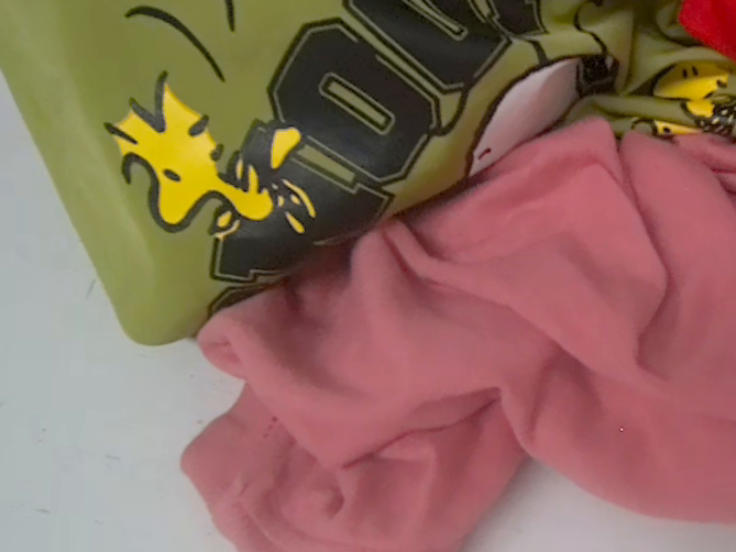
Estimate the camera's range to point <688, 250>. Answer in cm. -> Close to 19.5 cm.
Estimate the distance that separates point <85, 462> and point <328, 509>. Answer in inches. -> They're about 3.3 in apart.
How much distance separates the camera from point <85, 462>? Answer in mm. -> It's roughly 243 mm from the lens.
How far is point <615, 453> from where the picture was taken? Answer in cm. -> The camera is 17.3 cm from point <615, 453>.
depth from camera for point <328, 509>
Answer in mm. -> Maybe 193 mm.
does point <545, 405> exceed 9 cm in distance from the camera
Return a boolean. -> True
